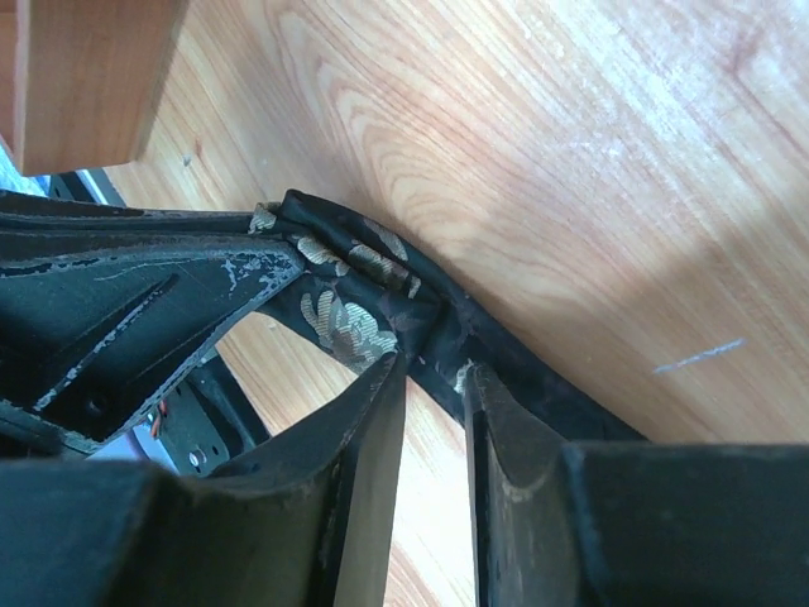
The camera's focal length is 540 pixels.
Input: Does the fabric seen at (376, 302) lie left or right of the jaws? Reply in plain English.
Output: Going by the photo, left.
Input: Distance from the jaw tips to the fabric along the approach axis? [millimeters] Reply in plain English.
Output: About 21 mm, forward only.
